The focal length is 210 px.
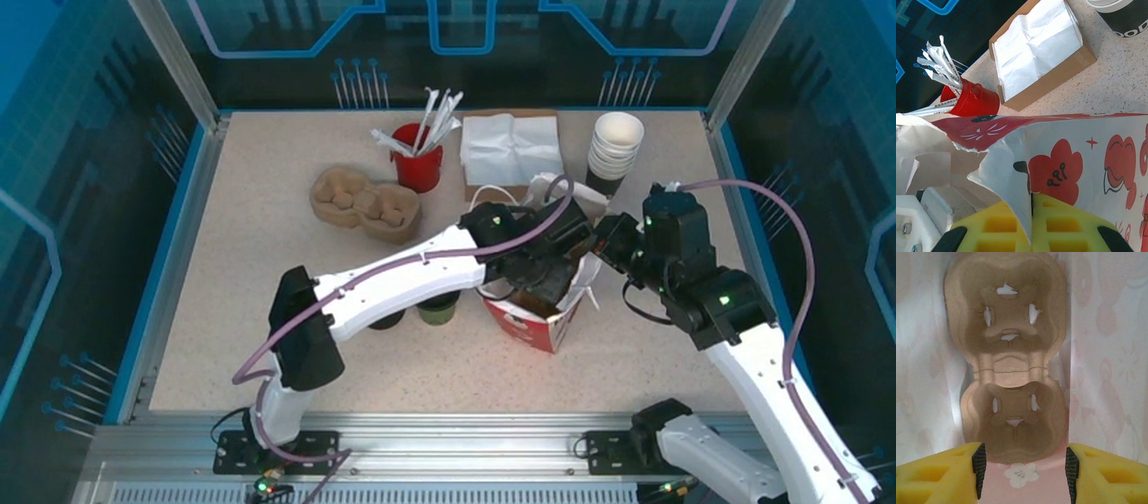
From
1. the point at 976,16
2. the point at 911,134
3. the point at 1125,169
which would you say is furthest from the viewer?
the point at 976,16

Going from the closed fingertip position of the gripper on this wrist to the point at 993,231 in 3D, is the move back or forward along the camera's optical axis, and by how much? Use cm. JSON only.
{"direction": "back", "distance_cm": 2.4}

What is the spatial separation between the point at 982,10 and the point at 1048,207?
597mm

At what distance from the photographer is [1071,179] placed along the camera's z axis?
11.4 centimetres

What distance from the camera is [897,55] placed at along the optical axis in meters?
0.632

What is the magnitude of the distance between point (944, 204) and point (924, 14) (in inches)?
23.07

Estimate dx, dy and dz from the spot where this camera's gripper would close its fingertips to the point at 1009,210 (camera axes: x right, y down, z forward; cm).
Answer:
(-0.9, -0.6, -2.0)

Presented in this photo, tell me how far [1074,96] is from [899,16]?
0.489 m

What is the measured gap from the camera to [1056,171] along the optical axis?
0.106 meters

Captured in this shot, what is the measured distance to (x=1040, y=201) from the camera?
0.262 ft

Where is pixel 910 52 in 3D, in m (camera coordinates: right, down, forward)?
(-0.336, -0.222, 0.630)

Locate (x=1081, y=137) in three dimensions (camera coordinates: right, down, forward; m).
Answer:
(0.036, 0.007, 0.123)

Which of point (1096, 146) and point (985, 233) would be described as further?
point (1096, 146)

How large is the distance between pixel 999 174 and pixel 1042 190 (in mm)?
39

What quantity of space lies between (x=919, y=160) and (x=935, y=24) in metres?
0.549

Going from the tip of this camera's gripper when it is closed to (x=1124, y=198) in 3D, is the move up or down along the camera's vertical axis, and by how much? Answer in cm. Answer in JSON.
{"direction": "down", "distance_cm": 2.7}

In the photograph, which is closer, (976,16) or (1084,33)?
(1084,33)

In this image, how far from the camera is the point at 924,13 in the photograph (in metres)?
0.535

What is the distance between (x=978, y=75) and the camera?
0.646 m

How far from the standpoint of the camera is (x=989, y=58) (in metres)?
0.624

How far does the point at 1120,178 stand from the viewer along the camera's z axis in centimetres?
16.4

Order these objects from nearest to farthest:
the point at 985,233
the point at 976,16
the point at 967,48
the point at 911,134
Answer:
the point at 985,233 < the point at 911,134 < the point at 976,16 < the point at 967,48

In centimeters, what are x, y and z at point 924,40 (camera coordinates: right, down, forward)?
(-28.2, -24.9, 60.3)

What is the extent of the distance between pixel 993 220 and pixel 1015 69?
0.425 m

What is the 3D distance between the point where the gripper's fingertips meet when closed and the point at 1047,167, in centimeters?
1.9

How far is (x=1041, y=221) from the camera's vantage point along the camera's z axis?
0.066 metres

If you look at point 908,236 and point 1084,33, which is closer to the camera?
point 908,236
